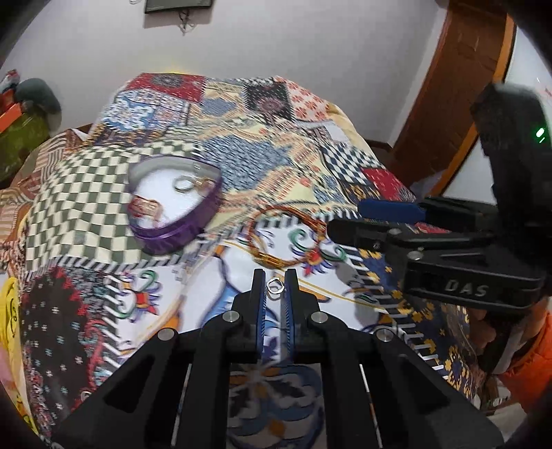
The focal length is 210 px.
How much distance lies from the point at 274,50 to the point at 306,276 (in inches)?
57.25

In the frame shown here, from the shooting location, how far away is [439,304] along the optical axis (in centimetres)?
12.6

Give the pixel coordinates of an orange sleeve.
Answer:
(531, 352)

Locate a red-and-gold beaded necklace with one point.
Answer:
(254, 238)

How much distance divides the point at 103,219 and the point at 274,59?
4.676 feet

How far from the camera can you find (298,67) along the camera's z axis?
117.7 cm

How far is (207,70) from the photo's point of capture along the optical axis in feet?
3.370

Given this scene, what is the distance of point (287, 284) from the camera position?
0.107 metres

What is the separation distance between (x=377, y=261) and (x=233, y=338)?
0.139 meters

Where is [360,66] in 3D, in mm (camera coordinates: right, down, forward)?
(659, -1220, 1234)

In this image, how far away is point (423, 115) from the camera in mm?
1411

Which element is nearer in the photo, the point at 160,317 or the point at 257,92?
the point at 160,317

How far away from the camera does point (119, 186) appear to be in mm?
190

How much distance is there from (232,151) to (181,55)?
121.6 centimetres

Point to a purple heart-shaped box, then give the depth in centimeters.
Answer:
(166,238), 15.3 centimeters

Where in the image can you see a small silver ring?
[275, 286]

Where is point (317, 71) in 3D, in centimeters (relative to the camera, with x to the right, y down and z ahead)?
(29.5, -108.6, 122.6)

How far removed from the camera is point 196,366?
0.052 meters

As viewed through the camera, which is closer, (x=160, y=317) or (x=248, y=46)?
(x=160, y=317)

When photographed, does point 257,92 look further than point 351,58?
No

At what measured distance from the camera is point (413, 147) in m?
1.600
